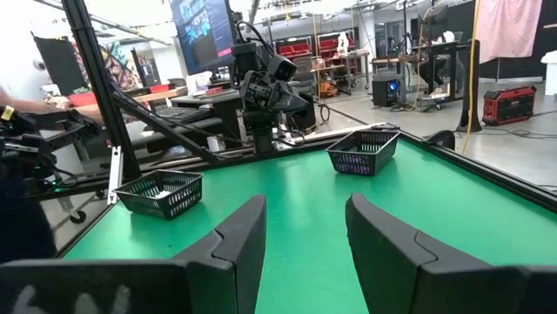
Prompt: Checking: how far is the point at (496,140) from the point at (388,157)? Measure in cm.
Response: 263.7

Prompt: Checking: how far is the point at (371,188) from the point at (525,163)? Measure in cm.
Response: 231.3

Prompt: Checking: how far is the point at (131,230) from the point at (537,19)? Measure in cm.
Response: 506.1

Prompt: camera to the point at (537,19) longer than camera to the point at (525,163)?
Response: yep

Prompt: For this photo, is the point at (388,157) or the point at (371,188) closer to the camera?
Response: point at (371,188)

